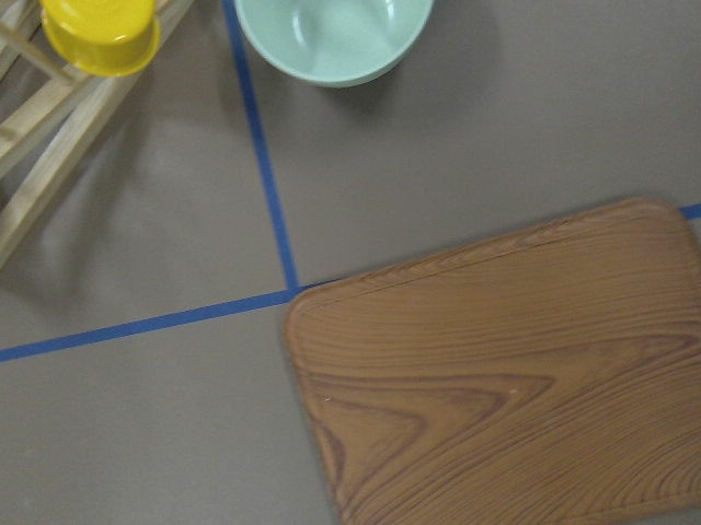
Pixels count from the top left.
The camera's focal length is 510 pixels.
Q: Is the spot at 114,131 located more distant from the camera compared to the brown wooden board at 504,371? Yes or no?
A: yes
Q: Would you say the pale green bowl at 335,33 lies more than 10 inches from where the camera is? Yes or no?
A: yes
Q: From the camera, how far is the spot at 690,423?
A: Its depth is about 34.9 centimeters.
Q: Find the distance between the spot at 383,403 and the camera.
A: 37.4 centimeters.
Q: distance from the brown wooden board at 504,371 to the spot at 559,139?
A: Around 17.3 centimeters, point to point.
